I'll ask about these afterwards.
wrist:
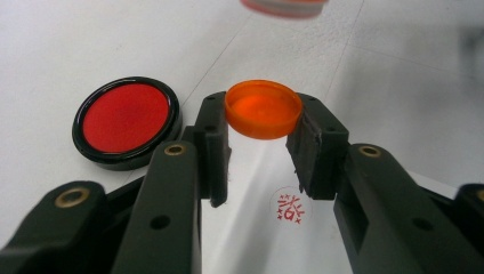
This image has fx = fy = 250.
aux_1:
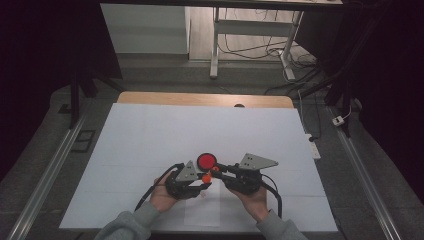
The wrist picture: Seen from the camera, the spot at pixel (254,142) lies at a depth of 163 mm.
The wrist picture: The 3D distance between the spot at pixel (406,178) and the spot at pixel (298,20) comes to 207 mm.
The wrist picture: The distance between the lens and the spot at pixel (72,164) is 157 mm.
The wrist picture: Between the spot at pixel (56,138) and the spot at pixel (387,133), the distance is 224 mm.
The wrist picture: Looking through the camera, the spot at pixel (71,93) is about 189 mm away.
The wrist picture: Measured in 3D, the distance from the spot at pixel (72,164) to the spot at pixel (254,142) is 117 mm.
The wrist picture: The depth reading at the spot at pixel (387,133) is 165 mm.
